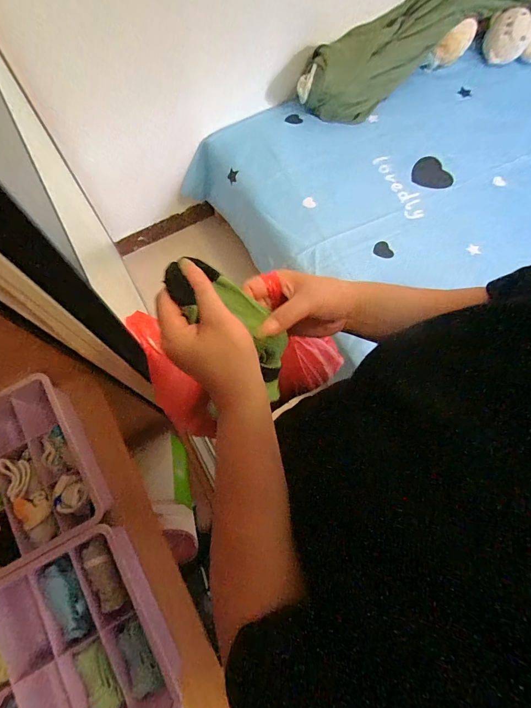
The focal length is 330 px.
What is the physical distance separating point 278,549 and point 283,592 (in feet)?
0.091

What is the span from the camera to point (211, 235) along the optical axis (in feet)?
5.432

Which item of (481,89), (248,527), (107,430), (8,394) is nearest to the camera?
(248,527)

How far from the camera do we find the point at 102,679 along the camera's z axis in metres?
0.396

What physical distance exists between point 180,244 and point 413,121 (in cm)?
102.0

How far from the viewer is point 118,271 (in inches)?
52.33

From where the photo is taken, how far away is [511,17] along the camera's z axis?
1.180m

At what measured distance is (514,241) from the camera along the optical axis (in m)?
1.102

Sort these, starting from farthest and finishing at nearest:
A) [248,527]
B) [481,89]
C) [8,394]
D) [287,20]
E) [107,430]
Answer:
[481,89]
[287,20]
[107,430]
[8,394]
[248,527]

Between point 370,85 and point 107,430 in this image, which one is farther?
point 370,85

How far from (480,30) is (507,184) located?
19.58 inches

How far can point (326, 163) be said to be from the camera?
45.39 inches

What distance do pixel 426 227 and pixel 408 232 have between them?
6.1cm

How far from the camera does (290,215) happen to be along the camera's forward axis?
3.642ft

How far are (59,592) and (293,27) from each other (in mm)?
1573

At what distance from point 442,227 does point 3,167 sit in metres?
1.292

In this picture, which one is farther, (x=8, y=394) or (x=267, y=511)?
(x=8, y=394)

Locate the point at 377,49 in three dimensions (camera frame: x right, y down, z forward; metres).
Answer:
(0.340, -0.948, 1.141)

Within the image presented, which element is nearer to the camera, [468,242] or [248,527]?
[248,527]

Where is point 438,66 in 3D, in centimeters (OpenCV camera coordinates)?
(57.2, -96.4, 124.5)

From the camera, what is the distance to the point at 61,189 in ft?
3.469

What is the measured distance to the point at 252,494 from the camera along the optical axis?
0.867 ft

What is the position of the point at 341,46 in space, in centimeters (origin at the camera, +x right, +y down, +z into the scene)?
(23.0, -96.3, 113.9)
